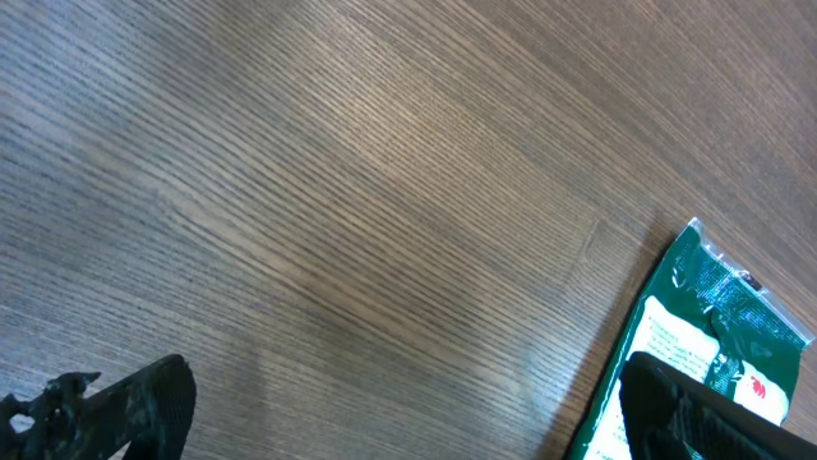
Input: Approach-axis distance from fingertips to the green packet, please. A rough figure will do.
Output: ~0.11 meters
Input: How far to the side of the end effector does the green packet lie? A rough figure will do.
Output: right 0.16 meters
